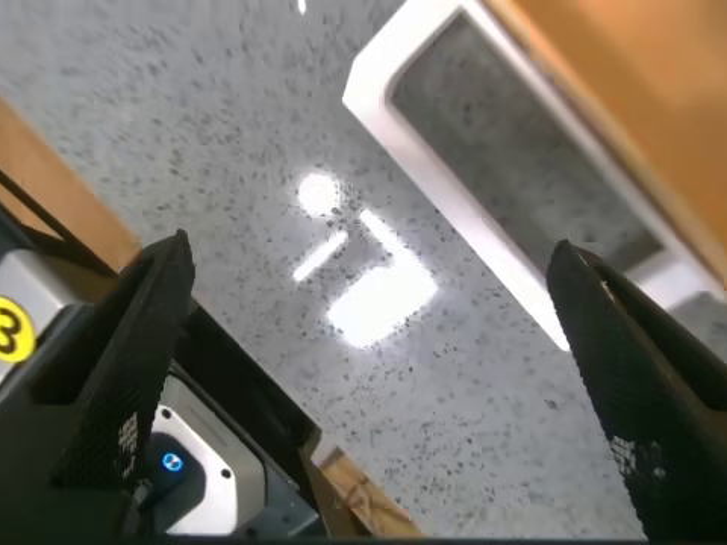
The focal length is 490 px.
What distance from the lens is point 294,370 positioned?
270 mm

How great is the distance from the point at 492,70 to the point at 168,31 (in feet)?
0.494

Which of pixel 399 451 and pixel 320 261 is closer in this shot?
pixel 320 261

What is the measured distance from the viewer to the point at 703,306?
21.8 cm

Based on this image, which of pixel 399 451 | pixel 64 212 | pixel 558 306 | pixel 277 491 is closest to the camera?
pixel 558 306

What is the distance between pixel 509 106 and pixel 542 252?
6.5cm

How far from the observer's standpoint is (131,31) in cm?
23.2

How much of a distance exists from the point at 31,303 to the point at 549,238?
0.322 meters

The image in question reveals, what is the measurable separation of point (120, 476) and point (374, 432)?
7.99 inches

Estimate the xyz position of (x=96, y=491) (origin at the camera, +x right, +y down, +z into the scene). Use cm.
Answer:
(-3.5, 2.9, 6.2)

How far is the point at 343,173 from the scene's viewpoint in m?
0.232

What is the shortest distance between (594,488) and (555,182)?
0.157 m

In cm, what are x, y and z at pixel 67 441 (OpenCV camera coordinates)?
(-4.3, 2.4, 6.8)

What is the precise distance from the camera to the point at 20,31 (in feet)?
0.797

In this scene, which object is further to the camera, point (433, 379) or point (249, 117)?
point (433, 379)

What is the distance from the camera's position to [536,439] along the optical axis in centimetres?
25.3

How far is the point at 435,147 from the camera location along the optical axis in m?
0.220

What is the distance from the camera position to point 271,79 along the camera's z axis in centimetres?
22.6

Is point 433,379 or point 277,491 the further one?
point 277,491

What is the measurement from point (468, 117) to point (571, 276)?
117mm

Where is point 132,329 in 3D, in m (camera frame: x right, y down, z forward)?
(-0.043, 0.011, 0.090)

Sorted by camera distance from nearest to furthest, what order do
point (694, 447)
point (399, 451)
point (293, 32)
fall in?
point (694, 447), point (293, 32), point (399, 451)

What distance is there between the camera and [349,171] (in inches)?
9.10
